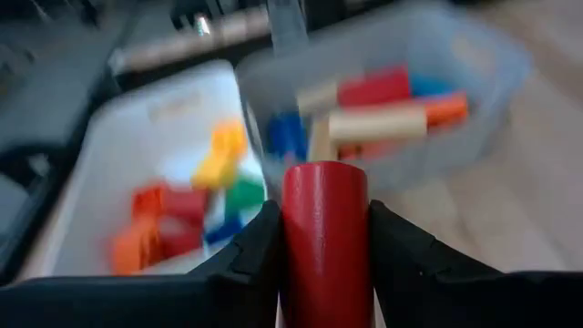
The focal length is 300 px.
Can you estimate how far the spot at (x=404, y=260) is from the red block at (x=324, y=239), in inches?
They're about 0.9 in apart.

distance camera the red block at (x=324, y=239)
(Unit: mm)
I'd estimate 84 mm.

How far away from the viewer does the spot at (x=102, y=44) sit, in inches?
I'd say 138.3 in.

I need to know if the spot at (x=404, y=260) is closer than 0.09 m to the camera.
yes

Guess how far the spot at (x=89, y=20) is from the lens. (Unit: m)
Somewhere near 4.105 m.

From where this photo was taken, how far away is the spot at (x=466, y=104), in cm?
I'd estimate 23.8 cm.

